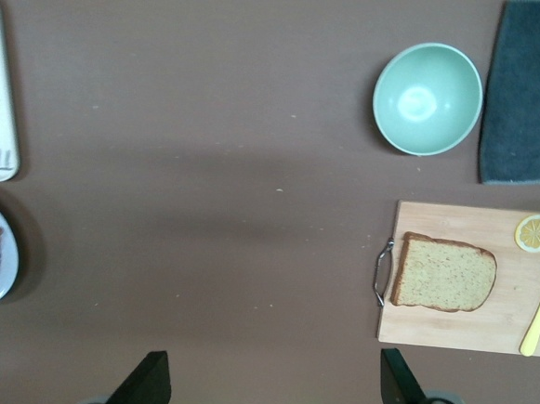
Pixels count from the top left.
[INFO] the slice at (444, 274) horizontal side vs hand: Right.
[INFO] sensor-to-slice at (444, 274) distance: 53.8 cm.
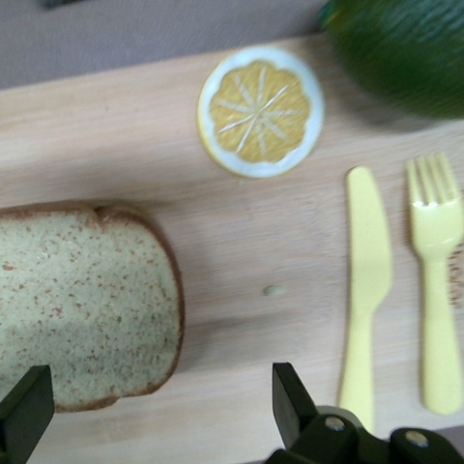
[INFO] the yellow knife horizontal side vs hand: Right.
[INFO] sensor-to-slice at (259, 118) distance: 17.3 cm.
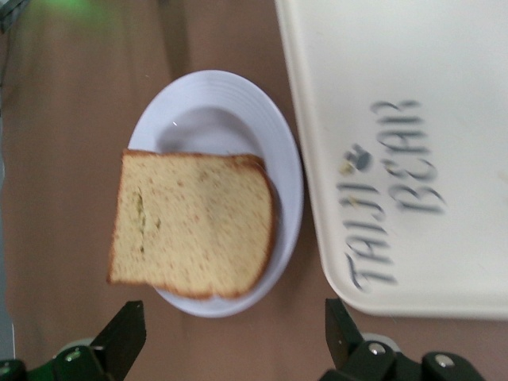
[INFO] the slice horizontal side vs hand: Left.
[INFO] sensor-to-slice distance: 24.1 cm.
